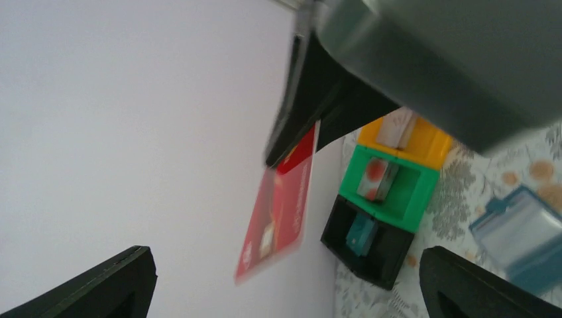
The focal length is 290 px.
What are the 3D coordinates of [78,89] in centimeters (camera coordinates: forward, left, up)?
(51.9, 37.2, 12.5)

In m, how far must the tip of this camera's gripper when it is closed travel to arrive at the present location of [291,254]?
0.599

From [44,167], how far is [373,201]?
61.5cm

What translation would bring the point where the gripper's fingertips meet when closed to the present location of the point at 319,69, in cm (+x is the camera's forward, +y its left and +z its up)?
(0.8, -1.2, 6.6)

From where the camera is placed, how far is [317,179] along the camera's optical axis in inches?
29.45

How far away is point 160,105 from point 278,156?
523mm

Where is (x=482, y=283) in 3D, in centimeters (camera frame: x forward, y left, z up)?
(6.6, -4.7, -2.9)

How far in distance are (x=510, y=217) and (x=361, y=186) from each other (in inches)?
11.03

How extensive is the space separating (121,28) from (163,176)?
31.6 cm

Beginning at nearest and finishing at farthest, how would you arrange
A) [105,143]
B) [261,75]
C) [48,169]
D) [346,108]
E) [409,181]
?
[346,108], [48,169], [105,143], [409,181], [261,75]

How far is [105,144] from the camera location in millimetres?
523

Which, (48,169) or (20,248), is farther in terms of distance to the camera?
(48,169)

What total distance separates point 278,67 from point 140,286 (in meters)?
0.731

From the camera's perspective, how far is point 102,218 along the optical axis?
496mm

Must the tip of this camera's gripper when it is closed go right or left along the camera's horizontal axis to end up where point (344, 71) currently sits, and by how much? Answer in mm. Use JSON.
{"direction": "right", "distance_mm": 20}

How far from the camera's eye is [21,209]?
446 mm

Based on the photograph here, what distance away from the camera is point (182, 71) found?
624mm

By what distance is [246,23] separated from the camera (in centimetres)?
74.1

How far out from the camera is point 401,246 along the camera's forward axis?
0.531 m

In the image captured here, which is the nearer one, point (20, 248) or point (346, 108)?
point (346, 108)

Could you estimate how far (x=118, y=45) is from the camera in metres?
0.569

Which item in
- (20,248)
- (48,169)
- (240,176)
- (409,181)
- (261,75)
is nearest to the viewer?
(20,248)

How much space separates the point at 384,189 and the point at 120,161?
1.747 ft

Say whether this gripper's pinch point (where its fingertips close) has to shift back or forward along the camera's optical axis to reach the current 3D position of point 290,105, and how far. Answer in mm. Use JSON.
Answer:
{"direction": "forward", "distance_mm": 23}

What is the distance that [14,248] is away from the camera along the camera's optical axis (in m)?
0.433

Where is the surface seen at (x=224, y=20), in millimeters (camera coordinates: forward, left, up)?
(708, 142, 342)

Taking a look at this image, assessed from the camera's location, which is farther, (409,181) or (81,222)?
(409,181)
